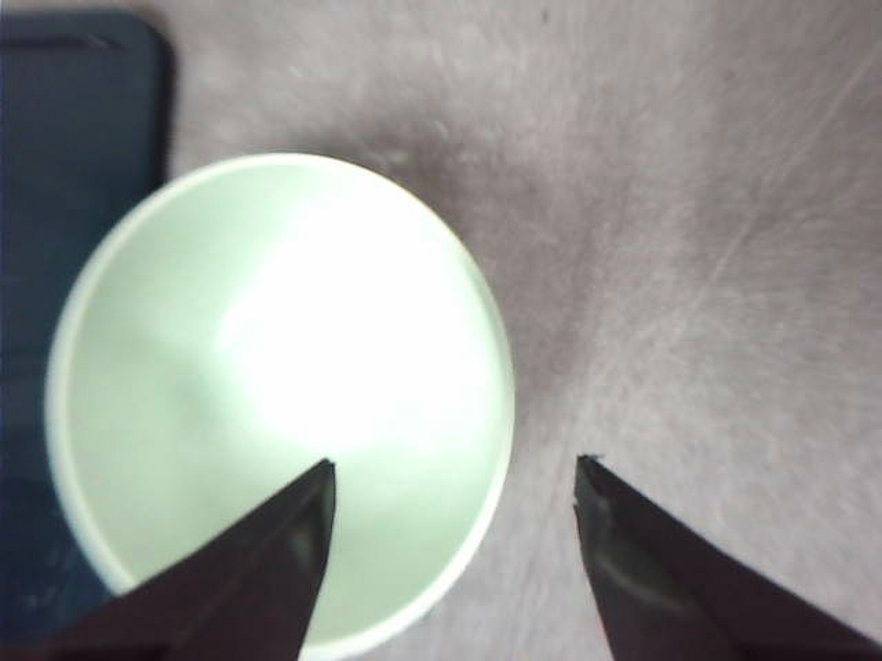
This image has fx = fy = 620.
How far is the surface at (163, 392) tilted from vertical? 14 deg
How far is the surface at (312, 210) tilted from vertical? 24 deg
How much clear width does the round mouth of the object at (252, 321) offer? 13 cm
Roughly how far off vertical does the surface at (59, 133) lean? 89 deg
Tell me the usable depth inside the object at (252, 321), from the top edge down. 5 cm
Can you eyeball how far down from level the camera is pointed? 77 deg
